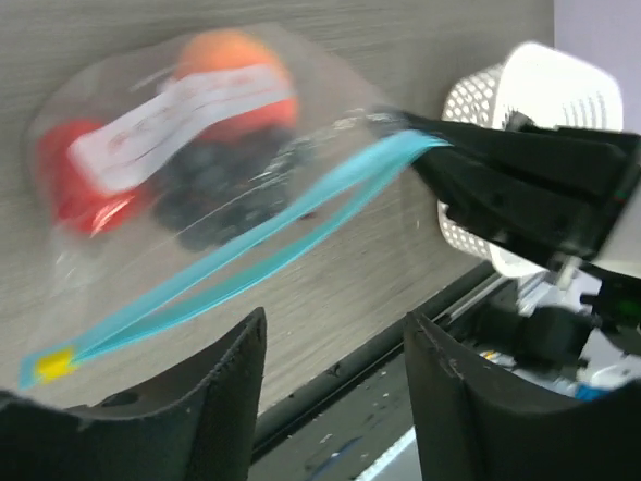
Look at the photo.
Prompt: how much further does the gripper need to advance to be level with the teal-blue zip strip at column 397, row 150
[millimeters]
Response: About 92 millimeters

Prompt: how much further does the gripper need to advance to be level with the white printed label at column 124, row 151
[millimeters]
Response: About 101 millimeters

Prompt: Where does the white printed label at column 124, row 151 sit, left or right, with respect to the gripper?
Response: Left

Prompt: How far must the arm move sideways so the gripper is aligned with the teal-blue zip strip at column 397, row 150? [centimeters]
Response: Right 2.8 centimeters

